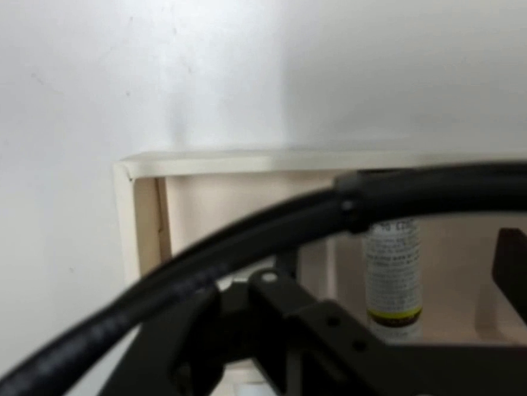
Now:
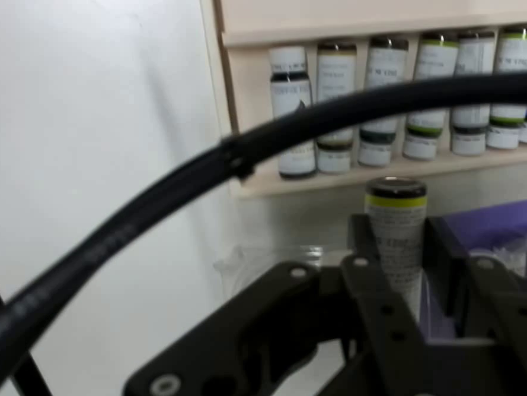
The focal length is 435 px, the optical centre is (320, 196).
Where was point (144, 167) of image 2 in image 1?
out of view
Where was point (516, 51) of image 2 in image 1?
out of view
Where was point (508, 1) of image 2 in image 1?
out of view
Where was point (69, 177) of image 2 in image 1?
out of view
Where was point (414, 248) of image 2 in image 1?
moved
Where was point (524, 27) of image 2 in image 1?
out of view
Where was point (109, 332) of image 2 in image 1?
out of view
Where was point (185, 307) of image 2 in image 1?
out of view
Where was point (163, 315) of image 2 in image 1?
out of view
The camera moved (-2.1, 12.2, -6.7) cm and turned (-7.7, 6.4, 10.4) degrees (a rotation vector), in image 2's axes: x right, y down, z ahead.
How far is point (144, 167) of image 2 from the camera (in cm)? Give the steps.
In image 1: out of view, so can't triangulate
Depth by eye ≈ 27.1 cm
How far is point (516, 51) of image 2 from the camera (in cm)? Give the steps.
In image 1: out of view, so can't triangulate
Depth by eye ≈ 28.2 cm
